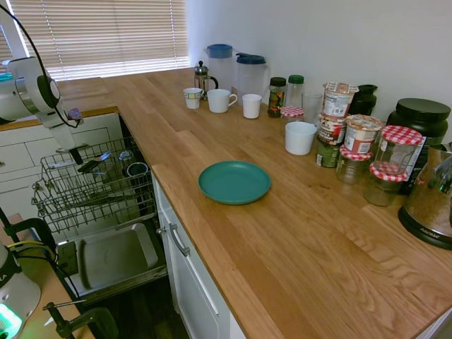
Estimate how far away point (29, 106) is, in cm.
69.6
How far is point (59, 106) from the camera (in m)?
0.812
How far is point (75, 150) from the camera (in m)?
0.918
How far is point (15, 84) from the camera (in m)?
0.679
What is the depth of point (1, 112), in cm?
67.8
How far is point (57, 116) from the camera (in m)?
0.787
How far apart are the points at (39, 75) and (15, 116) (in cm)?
12.4
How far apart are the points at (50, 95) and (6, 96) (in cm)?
9.3
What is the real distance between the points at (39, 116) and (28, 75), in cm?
13.1
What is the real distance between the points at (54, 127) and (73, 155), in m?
0.151
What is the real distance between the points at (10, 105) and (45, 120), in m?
0.103
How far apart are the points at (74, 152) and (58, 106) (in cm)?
16.7
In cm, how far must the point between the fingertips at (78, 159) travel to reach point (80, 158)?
1.4
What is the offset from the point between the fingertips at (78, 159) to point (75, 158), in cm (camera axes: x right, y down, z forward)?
0.0, -0.2, -1.9
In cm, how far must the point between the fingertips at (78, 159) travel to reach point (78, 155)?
2.5
